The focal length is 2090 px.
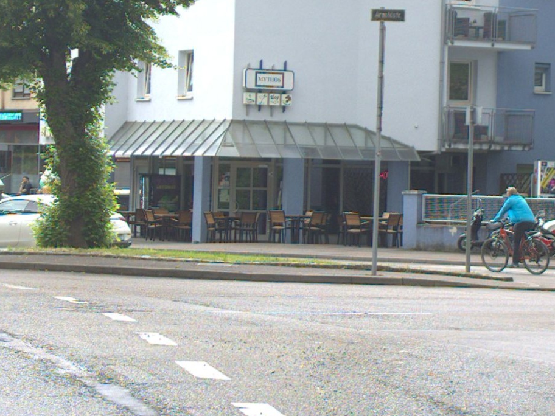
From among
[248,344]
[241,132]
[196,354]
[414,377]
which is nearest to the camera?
[414,377]

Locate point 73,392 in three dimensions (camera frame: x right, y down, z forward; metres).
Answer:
(-1.40, 1.26, 14.24)

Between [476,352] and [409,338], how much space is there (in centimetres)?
146

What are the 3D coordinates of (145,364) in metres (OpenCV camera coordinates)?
(-1.05, 1.24, 16.59)

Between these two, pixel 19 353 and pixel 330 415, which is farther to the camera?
pixel 19 353

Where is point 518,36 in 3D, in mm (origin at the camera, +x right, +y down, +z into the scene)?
(6968, -4938, 60619)

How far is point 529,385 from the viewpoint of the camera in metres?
16.1

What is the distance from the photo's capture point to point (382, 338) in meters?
20.3

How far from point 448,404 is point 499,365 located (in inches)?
133

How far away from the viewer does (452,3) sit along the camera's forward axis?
192 feet

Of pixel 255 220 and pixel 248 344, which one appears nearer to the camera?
pixel 248 344

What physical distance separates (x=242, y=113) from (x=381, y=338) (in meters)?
36.5

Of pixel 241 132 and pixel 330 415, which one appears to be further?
pixel 241 132

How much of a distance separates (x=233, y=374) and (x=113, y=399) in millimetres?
2218

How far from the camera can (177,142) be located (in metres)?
58.4

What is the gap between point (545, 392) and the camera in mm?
15561

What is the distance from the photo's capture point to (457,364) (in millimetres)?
17674

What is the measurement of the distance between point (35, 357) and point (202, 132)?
41752 millimetres

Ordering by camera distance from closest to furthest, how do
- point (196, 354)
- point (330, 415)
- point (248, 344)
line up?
point (330, 415)
point (196, 354)
point (248, 344)

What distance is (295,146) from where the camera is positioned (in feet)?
185

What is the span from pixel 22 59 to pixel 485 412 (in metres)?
25.2

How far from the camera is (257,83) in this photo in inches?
2224

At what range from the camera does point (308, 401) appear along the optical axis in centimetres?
1422
